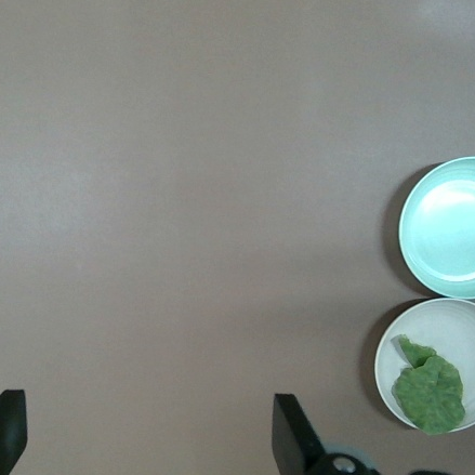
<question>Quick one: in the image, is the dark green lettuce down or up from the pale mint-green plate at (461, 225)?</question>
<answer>Down</answer>
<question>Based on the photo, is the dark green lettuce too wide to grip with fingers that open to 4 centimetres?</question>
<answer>Yes</answer>
